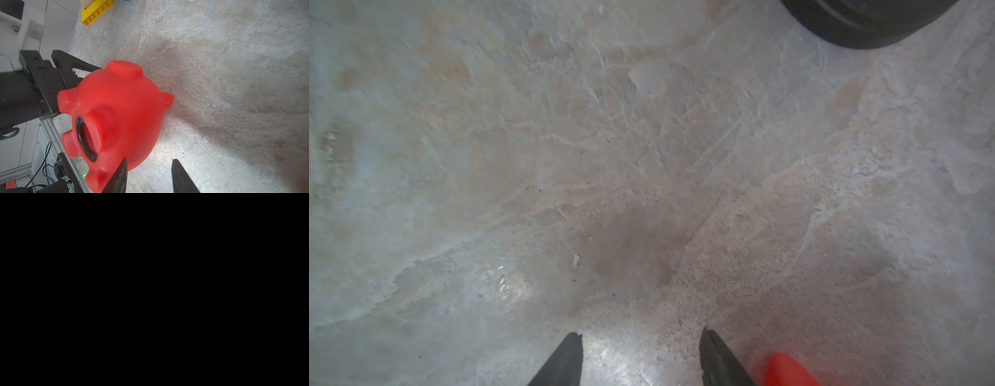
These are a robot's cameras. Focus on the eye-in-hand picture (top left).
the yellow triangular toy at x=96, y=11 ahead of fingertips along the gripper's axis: 24.0 cm
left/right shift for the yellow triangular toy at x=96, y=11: Left 12.1 cm
